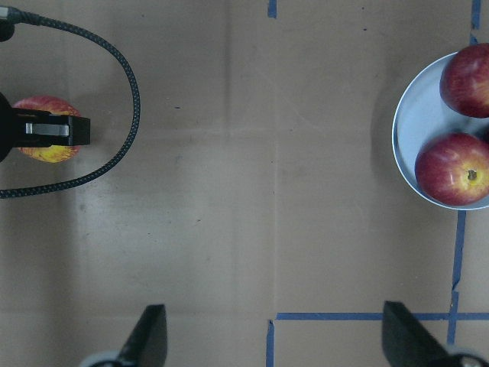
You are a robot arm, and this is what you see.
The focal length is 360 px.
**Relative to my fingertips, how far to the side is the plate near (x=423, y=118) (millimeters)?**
196 millimeters to the right

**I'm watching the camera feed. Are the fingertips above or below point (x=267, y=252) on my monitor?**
below

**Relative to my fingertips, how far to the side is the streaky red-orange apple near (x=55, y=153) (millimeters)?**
217 millimeters to the left

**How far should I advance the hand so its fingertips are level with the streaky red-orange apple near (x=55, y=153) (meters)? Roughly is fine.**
0.22 meters

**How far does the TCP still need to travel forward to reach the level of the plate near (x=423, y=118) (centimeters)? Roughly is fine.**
27 centimeters

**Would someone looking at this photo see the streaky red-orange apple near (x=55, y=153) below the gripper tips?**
no

